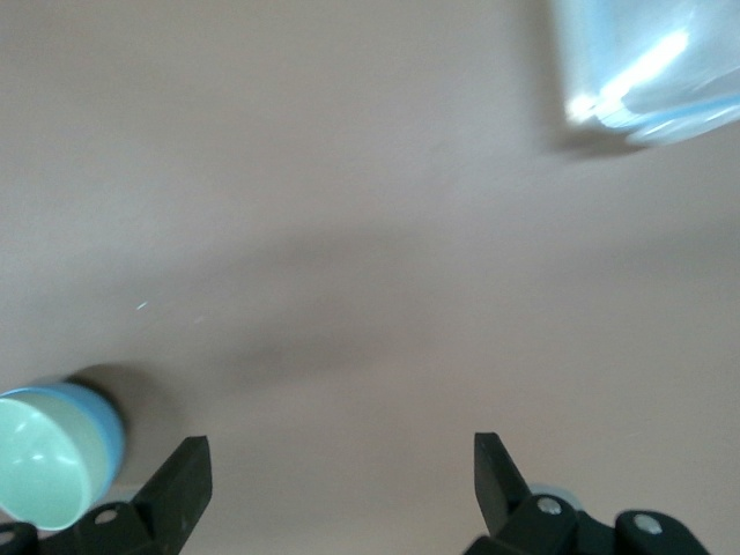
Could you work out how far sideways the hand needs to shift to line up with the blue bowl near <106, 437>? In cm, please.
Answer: left by 22.9 centimeters
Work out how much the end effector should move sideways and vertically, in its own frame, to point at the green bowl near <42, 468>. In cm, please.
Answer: left by 28.4 centimeters / down by 13.7 centimeters
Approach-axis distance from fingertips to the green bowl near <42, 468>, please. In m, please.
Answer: 0.222 meters
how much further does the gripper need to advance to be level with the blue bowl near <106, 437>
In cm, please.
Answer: 23.0 centimeters
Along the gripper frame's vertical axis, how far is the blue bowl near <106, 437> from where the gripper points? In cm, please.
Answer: down by 11.1 centimeters
